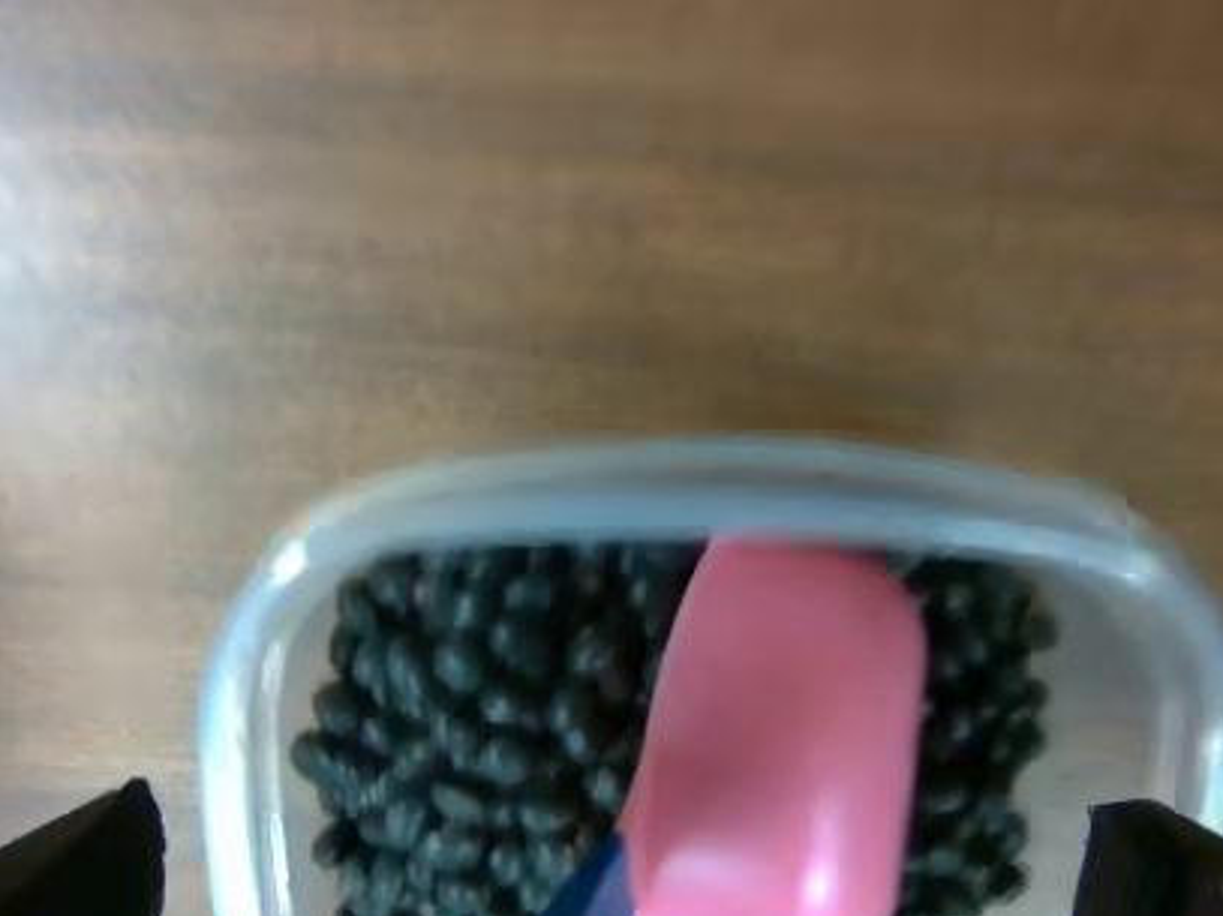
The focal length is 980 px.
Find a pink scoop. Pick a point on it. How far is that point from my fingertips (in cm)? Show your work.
Where the fingertips would meet: at (634, 845), depth ≈ 9.5 cm
Pink scoop: at (773, 761), depth ≈ 14.7 cm
Forward = object depth − fingertip depth = 14.7 − 9.5 = 5.2 cm
Right of the fingertips ≈ 2.1 cm
Down from the fingertips ≈ 0.6 cm
Total distance = √(forward² + right² + down²) = √(5.2² + 2.1² + 0.6²) = 5.6 cm
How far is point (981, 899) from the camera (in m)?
0.194
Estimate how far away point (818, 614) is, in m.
0.150
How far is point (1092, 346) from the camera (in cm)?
20.5
